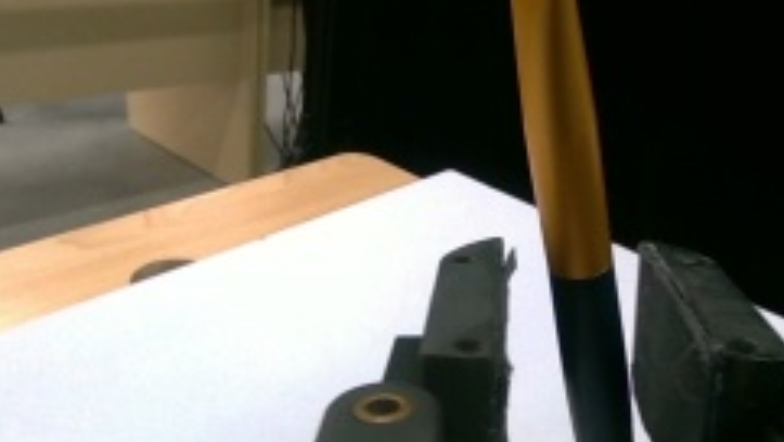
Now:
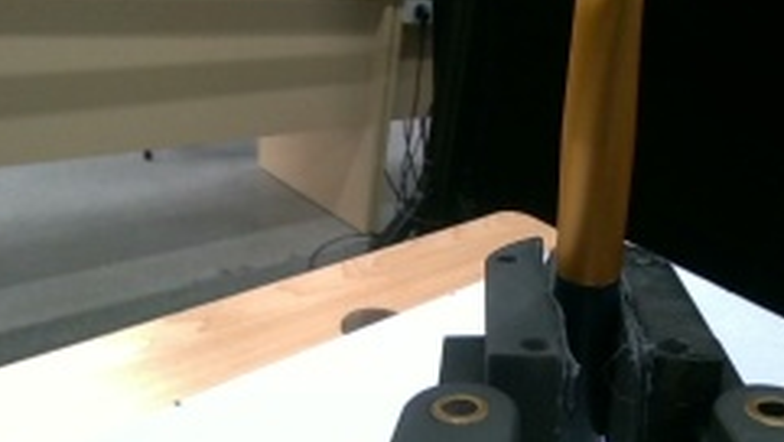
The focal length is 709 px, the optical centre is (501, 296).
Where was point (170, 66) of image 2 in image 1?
[0, 12]
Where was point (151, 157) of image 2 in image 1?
[3, 119]
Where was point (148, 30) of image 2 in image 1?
out of view
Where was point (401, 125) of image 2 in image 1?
[279, 78]
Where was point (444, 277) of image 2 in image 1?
[259, 223]
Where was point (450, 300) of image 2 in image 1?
[260, 246]
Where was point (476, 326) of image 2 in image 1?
[284, 273]
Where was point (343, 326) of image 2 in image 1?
[132, 279]
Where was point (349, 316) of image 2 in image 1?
[144, 269]
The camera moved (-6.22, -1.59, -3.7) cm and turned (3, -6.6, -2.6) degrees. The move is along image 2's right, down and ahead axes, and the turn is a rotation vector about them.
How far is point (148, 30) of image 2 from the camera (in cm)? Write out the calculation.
In image 1: out of view, so can't triangulate
Depth ≈ 137.1 cm
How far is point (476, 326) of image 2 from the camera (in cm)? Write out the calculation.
In image 1: (284, 273)
Lens distortion: small
Corrected for the turn = (284, 273) rotated by (-3, 6.6, 2.6) degrees = (371, 303)
Disparity in x = 371 - 476 = -105 px
Pixels from centre = 371 - 501 = -130 px
Depth = (focal length * move right - pixels from centre * move ahead) / disparity = (709 * (-6.22) - (-130) * (-3.7)) / (-105) = (-4409.98 - 481) / (-105) = -4890.98 / (-105) = 46.6 cm
